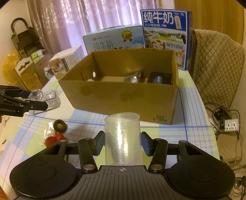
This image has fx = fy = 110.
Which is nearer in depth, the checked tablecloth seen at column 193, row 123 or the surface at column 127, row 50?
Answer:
the checked tablecloth seen at column 193, row 123
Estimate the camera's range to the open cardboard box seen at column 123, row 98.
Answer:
27.0 centimetres
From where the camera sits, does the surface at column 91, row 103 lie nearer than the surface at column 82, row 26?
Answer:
yes
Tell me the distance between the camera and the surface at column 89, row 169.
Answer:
5.5 centimetres
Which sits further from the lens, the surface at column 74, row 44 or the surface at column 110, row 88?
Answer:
the surface at column 74, row 44
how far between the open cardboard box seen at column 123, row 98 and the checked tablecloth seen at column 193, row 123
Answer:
20.8 centimetres
